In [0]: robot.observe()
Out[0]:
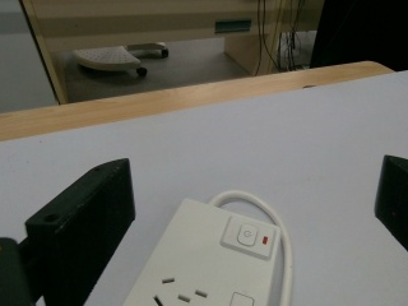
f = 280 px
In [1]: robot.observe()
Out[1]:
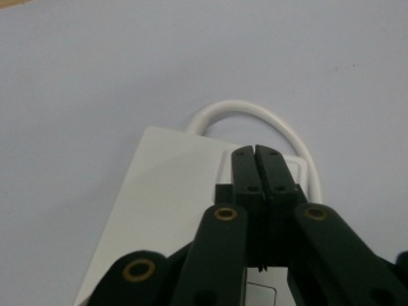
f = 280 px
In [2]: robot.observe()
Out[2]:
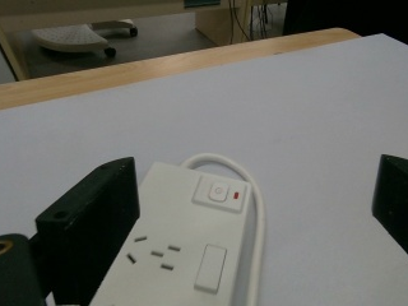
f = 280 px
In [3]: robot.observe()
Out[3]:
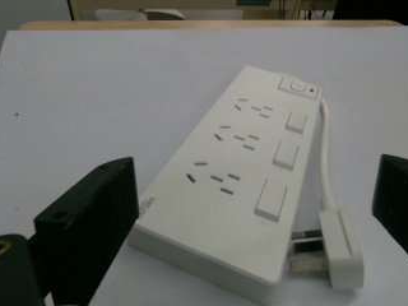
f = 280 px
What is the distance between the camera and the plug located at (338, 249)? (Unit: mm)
133
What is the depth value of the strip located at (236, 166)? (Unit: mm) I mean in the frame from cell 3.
180
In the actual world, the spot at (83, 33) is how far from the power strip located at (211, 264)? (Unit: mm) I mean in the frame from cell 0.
1314
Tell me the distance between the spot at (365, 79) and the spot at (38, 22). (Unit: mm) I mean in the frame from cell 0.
1220
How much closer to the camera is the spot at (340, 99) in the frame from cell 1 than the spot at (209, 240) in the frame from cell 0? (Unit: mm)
27
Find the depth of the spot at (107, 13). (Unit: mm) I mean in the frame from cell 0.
1224
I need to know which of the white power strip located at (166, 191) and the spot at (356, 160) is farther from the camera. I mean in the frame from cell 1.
spot at (356, 160)
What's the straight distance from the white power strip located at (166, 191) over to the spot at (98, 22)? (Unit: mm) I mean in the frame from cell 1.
156
